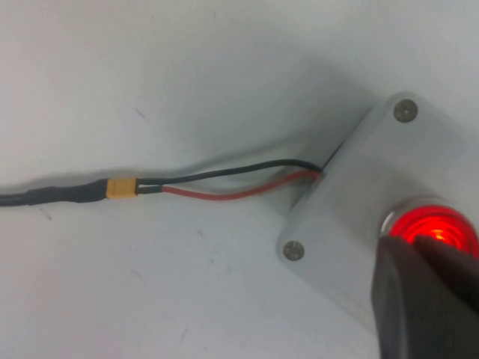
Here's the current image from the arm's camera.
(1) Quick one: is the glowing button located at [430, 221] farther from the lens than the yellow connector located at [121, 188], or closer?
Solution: closer
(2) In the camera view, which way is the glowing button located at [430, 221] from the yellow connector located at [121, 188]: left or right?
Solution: right
